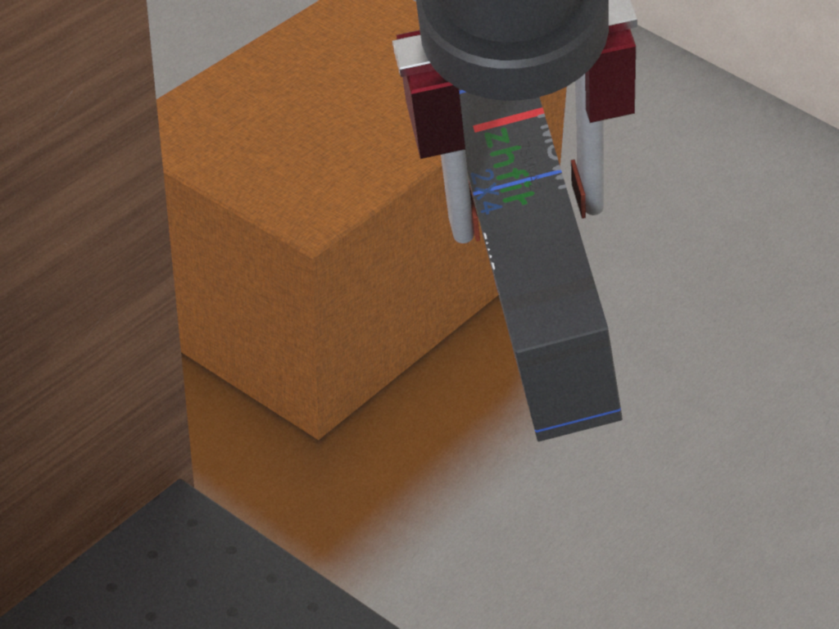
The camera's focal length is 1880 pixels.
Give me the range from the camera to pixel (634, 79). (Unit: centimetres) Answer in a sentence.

From where the picture was taken, pixel (634, 79) is about 77.5 cm away.

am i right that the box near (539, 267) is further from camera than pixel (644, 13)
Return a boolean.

false

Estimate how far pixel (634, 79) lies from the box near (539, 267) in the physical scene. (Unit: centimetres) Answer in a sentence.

A string stretched from the box near (539, 267) to pixel (634, 79) would measure 9.5 cm.

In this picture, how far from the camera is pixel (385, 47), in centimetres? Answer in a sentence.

By my estimate, pixel (385, 47) is 267.0 cm from the camera.

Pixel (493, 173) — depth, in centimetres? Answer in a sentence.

Relative to the camera, pixel (493, 173) sits at a depth of 84.8 cm.

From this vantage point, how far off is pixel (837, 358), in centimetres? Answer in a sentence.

Pixel (837, 358) appears at a camera distance of 269.1 cm.

